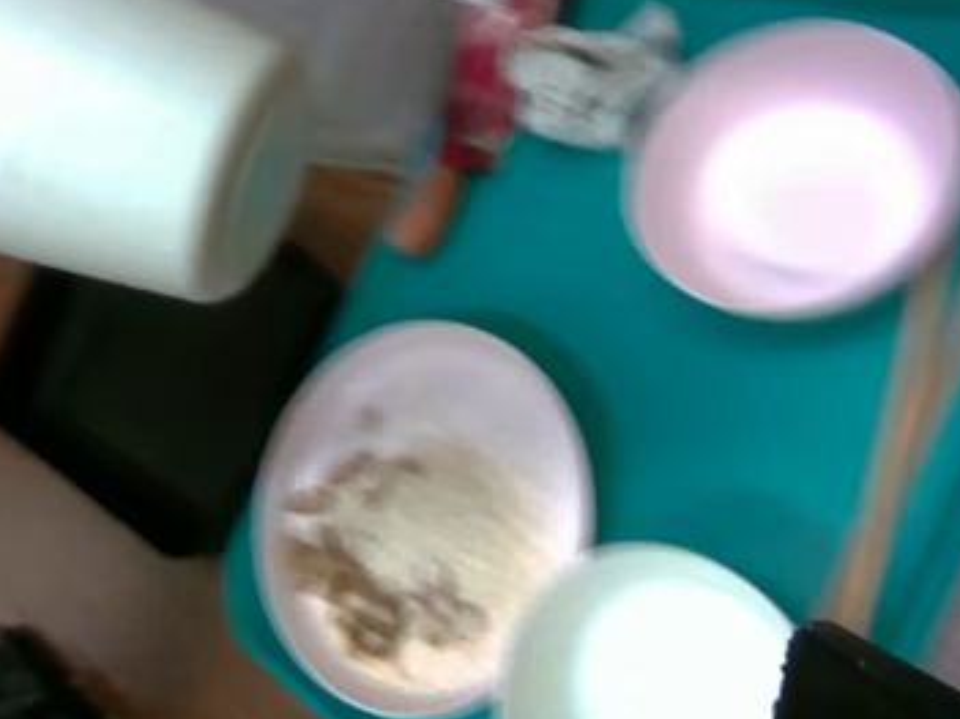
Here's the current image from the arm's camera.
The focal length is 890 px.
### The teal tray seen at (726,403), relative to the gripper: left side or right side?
Right

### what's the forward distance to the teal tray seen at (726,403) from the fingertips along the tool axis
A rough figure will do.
256 millimeters

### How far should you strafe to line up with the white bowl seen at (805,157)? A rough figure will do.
Right: 176 millimeters

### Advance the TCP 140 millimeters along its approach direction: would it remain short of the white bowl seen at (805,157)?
Yes

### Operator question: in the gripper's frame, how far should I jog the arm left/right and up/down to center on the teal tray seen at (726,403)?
Right: 146 millimeters and down: 107 millimeters

